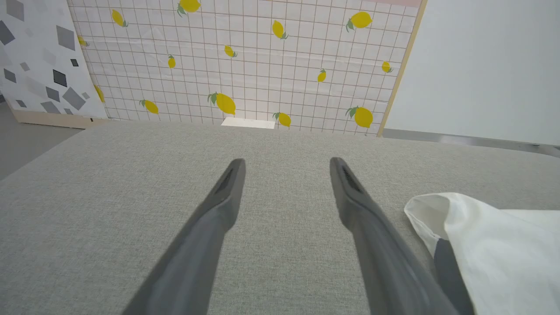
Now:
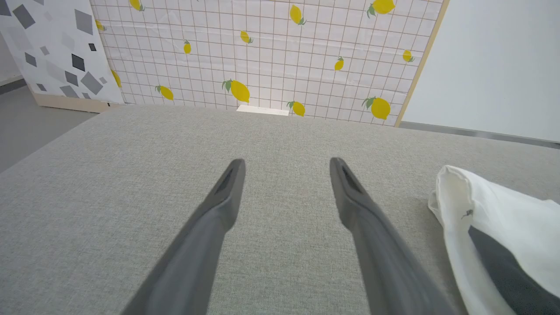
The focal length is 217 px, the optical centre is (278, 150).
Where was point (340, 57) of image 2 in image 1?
[322, 70]
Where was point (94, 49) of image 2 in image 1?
[76, 64]
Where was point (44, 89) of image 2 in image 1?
[24, 105]
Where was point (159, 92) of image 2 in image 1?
[143, 106]
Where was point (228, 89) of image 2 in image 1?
[214, 102]
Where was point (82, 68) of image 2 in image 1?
[64, 84]
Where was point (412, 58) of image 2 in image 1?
[391, 69]
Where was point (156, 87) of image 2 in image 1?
[141, 101]
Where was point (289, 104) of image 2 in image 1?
[275, 115]
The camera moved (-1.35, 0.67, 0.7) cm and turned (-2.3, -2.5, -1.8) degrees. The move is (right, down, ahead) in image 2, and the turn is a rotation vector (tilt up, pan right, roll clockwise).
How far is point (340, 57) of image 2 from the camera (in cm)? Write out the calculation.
In image 1: (322, 70)
Lens distortion: small
Corrected for the turn = (322, 70) rotated by (2.3, 2.5, 1.8) degrees = (335, 61)
Parallax in x = 335 − 340 = -5 px, too small to triangulate
Depth by eye ≈ 76.0 cm
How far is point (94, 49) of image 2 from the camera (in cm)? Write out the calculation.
In image 1: (76, 64)
Lens distortion: too large to triangulate
Depth by eye ≈ 83.4 cm
